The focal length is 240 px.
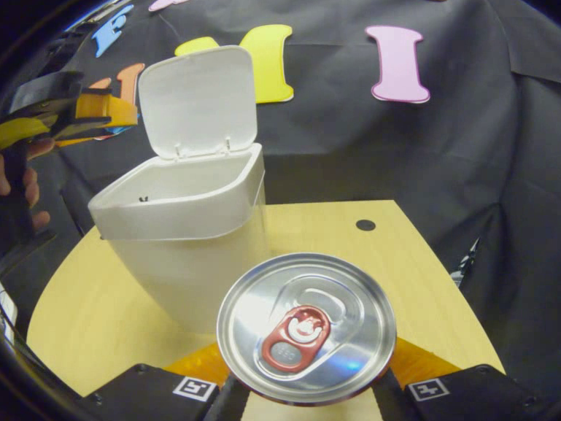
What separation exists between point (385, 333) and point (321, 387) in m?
0.037

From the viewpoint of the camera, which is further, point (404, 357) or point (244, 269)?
point (244, 269)

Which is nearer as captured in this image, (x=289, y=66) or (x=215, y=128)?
(x=215, y=128)

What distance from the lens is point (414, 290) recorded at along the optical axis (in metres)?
0.381

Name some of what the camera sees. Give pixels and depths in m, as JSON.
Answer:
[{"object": "pop can", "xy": [306, 327], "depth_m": 0.082}, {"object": "light wooden table", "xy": [407, 279], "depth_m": 0.408}]

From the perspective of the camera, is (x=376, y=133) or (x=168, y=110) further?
(x=376, y=133)

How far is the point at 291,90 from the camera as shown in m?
0.547

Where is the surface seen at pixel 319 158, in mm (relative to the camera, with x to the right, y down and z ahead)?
(105, -166, 635)

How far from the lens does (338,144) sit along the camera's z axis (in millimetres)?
603

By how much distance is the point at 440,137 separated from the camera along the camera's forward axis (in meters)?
0.530

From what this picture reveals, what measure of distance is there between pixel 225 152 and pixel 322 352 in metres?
0.341

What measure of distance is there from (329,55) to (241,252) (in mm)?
595

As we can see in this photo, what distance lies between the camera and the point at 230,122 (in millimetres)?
325

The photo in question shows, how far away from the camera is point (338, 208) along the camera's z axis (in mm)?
692

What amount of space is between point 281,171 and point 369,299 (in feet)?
1.995

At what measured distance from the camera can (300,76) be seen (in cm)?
52.5

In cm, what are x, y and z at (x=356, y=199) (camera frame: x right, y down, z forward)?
(23.9, -4.2, 71.2)

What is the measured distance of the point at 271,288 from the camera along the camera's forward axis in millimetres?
98
